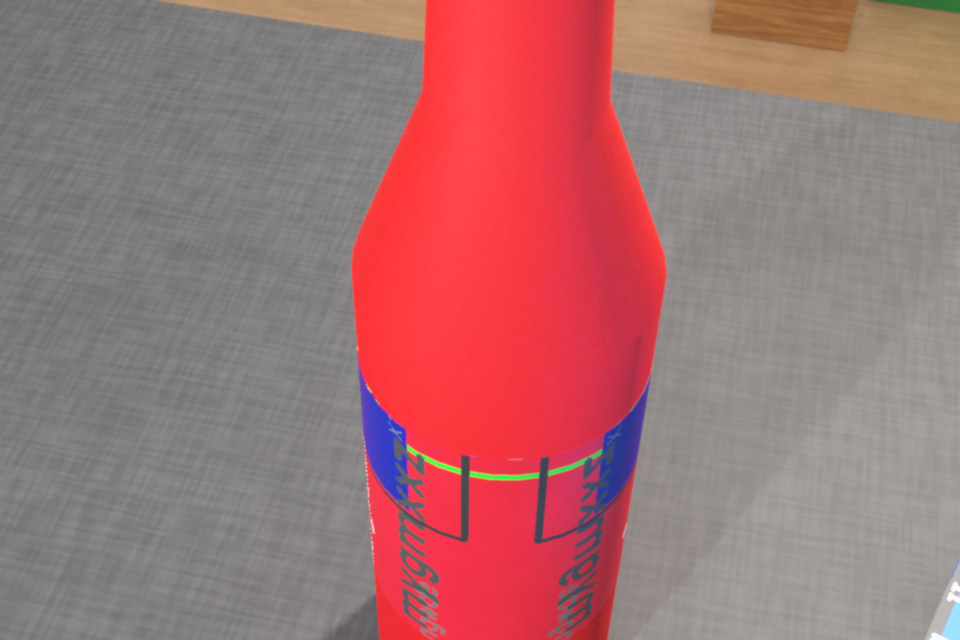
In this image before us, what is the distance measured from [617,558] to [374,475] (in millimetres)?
63

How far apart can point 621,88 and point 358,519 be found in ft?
0.693

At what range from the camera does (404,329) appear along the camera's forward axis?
0.250 m

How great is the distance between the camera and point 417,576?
0.306 meters

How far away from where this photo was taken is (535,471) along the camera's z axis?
268mm

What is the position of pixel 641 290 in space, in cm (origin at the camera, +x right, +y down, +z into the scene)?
(2.9, -0.5, 25.3)

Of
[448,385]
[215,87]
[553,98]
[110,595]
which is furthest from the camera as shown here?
[215,87]

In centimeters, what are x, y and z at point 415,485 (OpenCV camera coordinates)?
(-1.3, 3.3, 28.1)

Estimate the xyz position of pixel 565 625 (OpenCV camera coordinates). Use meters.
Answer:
(0.019, 0.069, 0.318)

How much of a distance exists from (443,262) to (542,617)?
105 millimetres

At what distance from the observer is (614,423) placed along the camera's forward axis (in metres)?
0.270

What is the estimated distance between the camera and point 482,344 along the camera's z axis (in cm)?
24.5

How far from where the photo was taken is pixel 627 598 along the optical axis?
37.7 centimetres

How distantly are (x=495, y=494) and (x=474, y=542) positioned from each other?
1.8 centimetres

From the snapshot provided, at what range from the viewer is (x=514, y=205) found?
23.2cm

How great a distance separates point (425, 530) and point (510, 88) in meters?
0.109

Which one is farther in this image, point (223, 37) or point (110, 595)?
point (223, 37)

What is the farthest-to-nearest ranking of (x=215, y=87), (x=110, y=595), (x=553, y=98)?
1. (x=215, y=87)
2. (x=110, y=595)
3. (x=553, y=98)

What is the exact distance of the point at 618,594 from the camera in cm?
37.8

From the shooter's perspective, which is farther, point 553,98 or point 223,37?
point 223,37

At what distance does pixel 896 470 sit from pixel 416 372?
205 mm

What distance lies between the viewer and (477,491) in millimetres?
273

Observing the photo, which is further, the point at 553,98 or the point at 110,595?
the point at 110,595
